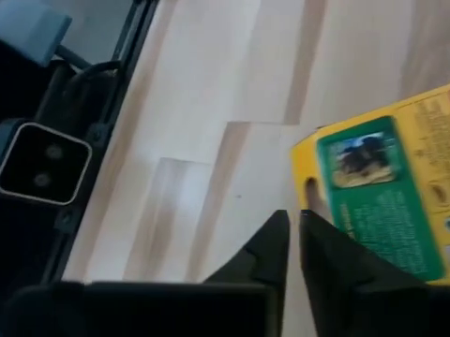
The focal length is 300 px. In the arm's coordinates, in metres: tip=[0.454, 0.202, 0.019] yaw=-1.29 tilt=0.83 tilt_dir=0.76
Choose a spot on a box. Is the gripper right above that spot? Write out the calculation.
Box: pixel (436, 171)
Going straight down, the gripper lands at: (317, 232)
Gap right in the image ≈ 0.049 m
Gap up in the image ≈ 0.017 m
Image right, in the arm's axes = (cos(yaw), sin(yaw)) = (cos(-1.29), sin(-1.29)) = (0.277, -0.961)
Image up, in the arm's axes = (-sin(yaw), cos(yaw)) = (0.961, 0.277)
Move = gap right * image right + gap up * image up = 0.049 * (0.277, -0.961) + 0.017 * (0.961, 0.277) = (0.030, -0.042) m
Goal = tip + move = (0.454, 0.202) + (0.030, -0.042) = (0.484, 0.160) m
Distance to move = sqrt(0.030^2 + (-0.042)^2) = 0.052 m
Lined up (within 0.02 m)? 0.052 >= 0.02, so no
